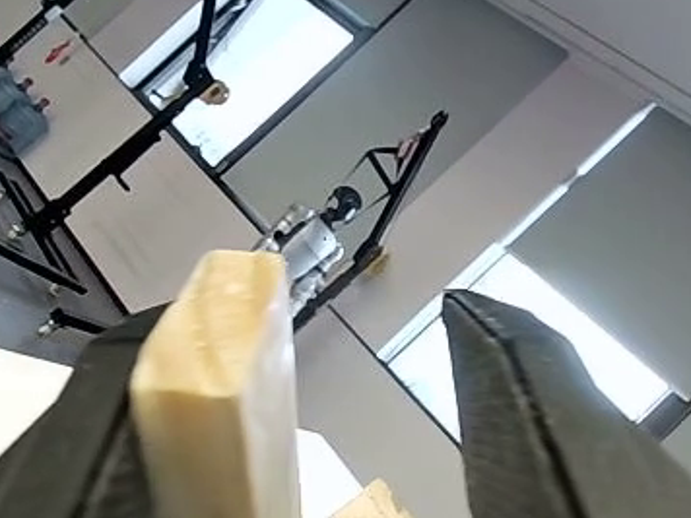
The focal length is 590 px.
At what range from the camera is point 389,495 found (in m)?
1.071

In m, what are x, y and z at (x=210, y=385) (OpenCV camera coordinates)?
(-0.015, 0.014, 0.066)

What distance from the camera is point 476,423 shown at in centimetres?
7.6

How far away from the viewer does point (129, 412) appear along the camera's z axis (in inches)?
2.71

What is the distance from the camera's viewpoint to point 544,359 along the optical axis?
2.78 inches

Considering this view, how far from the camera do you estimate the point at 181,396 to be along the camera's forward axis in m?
0.065

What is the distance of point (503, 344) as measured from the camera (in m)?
0.073

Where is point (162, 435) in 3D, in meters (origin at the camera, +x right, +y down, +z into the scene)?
(-0.020, 0.020, 0.065)

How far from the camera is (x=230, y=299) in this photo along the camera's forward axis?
87 millimetres

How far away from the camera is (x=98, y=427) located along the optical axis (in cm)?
6.1

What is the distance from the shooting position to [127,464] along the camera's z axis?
0.197 feet

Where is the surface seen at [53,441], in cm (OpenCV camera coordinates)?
(-3.0, 1.9, 6.0)

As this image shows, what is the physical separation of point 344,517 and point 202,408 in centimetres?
102.9
